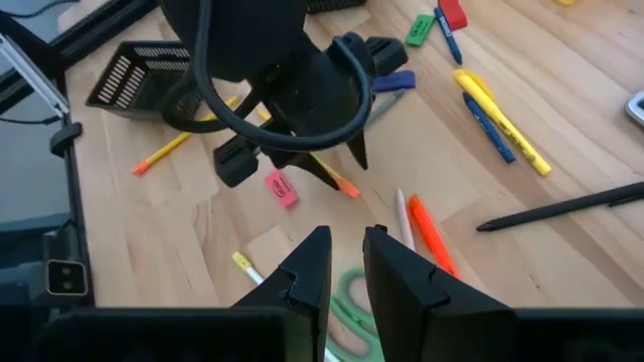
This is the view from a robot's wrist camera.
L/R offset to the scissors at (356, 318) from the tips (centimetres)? Roughly 2.2 cm to the right for the scissors at (356, 318).
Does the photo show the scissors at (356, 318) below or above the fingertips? In the photo, the scissors at (356, 318) is below the fingertips.
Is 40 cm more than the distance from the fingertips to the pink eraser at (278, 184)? yes
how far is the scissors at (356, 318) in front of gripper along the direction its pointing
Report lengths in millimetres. The scissors at (356, 318) is 132 mm ahead.
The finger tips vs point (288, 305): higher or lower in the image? In the image, the finger tips appear higher than point (288, 305).
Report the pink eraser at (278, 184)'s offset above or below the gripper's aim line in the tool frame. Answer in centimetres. The up/down move of the end effector in its own frame that lines it up with the pink eraser at (278, 184) is 7.3 cm down.
